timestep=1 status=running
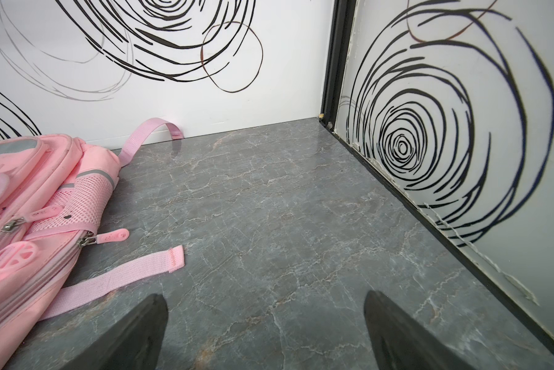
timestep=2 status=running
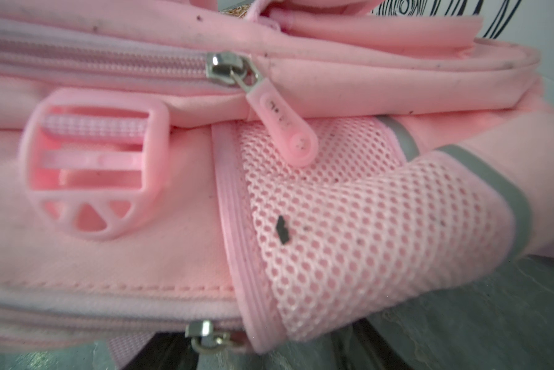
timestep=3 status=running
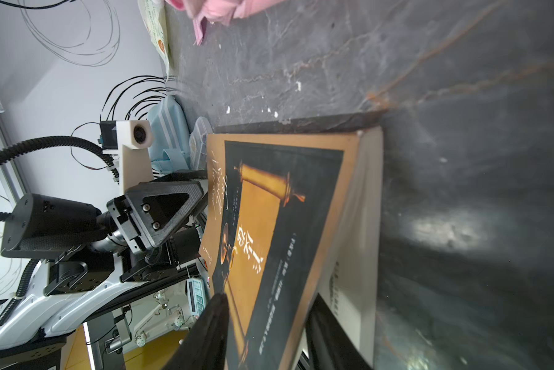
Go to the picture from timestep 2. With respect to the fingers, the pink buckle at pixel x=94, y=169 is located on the left.
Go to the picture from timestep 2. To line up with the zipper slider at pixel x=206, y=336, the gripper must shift left.
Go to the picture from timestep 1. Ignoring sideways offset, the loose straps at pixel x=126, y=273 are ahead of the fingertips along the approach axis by 9 centimetres.
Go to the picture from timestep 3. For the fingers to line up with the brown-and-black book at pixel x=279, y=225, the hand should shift 1 centimetre right.
